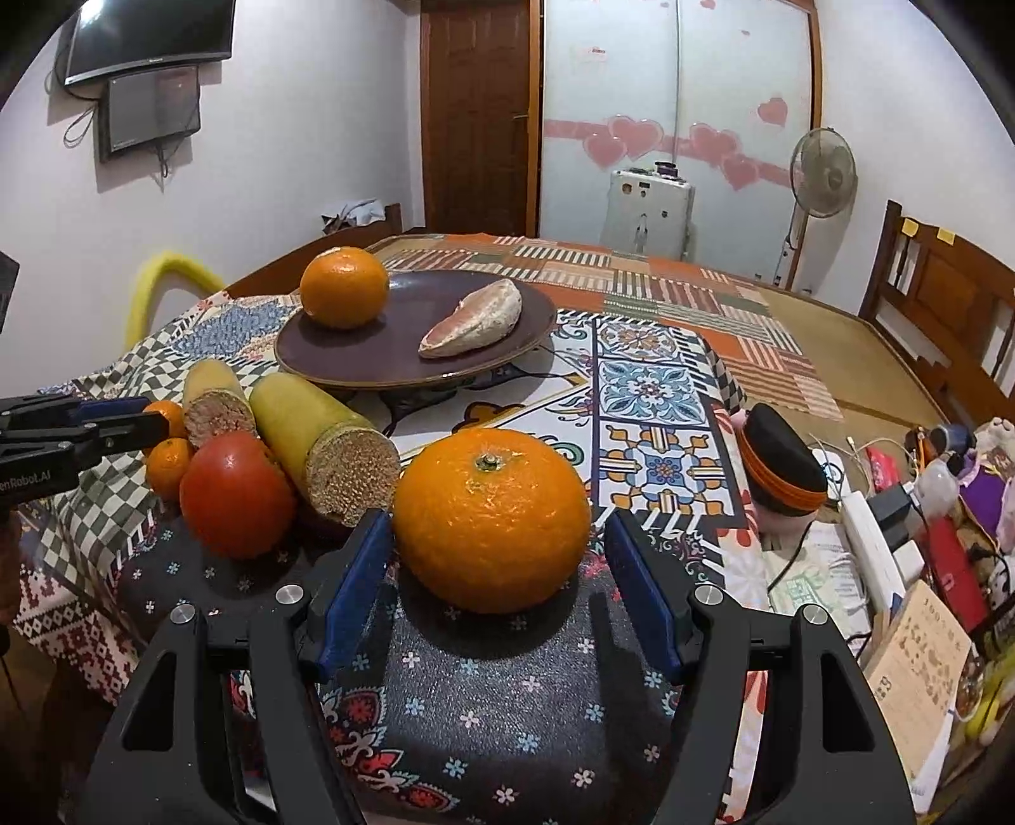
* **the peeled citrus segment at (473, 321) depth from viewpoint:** 23 centimetres.
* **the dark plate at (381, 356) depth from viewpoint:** 24 centimetres.
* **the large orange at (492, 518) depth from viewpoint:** 10 centimetres.
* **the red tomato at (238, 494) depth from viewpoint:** 11 centimetres.
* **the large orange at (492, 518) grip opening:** 6 centimetres.
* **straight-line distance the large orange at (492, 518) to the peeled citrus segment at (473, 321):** 16 centimetres.
